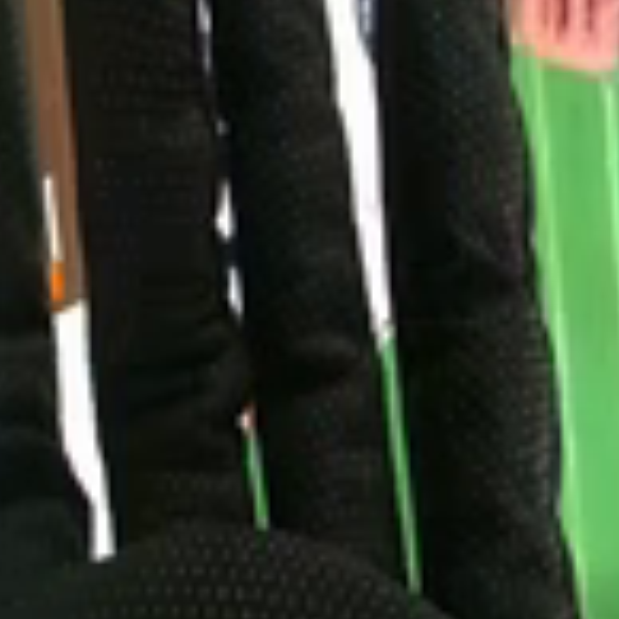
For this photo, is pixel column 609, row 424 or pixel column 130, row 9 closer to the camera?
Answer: pixel column 130, row 9
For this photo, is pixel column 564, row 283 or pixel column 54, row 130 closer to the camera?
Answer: pixel column 54, row 130
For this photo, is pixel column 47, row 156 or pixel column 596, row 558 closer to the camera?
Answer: pixel column 47, row 156
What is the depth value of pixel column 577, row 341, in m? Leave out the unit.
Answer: 1.23
